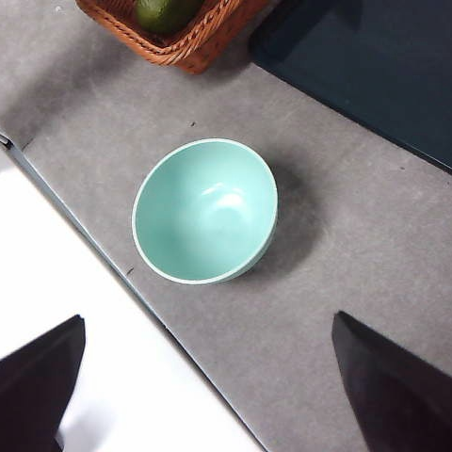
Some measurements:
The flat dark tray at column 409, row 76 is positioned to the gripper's right.
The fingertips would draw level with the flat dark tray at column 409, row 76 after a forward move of 27.3 centimeters.
